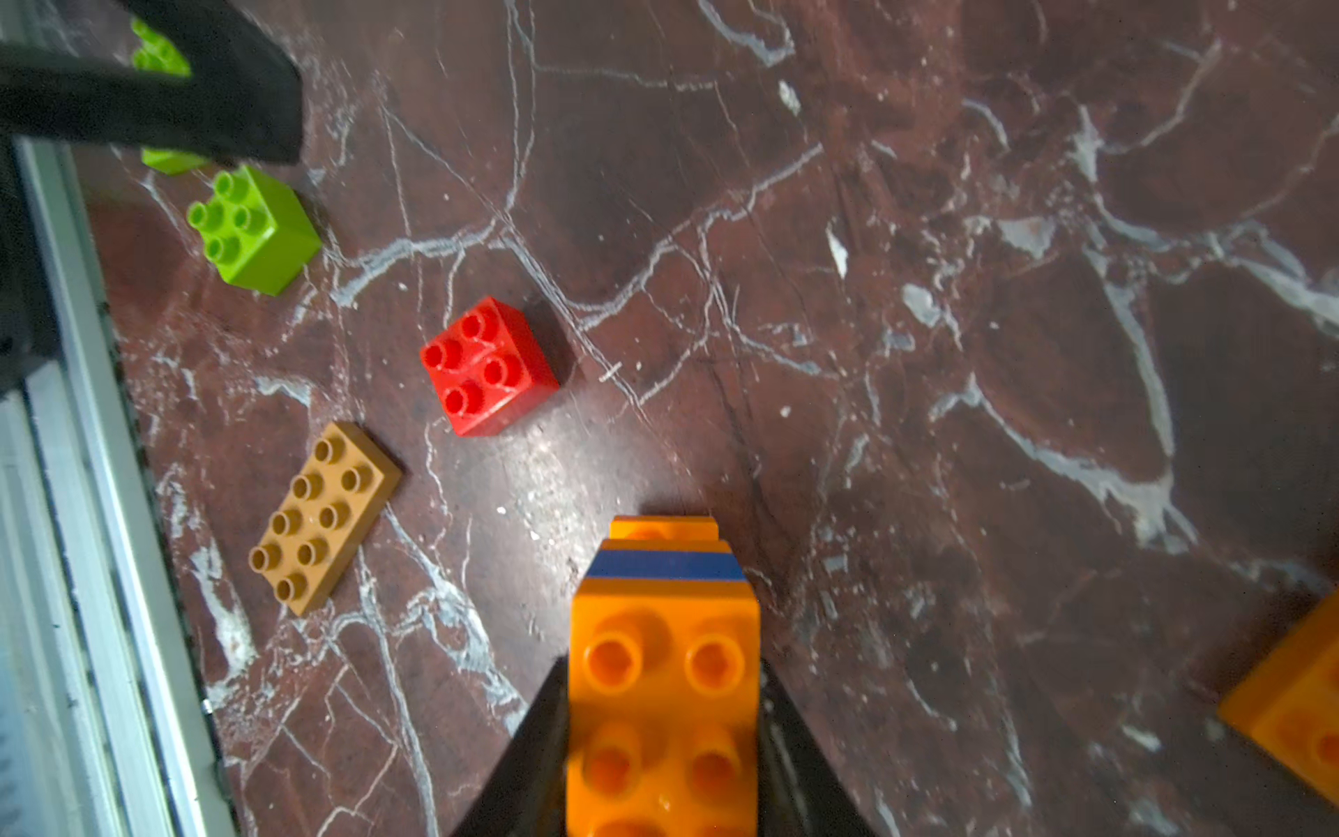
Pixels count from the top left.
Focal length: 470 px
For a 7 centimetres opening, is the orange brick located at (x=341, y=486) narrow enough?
Yes
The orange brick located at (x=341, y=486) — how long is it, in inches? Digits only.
2.5
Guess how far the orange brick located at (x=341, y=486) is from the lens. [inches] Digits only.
6.7
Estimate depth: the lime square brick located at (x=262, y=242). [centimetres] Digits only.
17.8
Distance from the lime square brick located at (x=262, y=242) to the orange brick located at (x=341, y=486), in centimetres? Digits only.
9.2
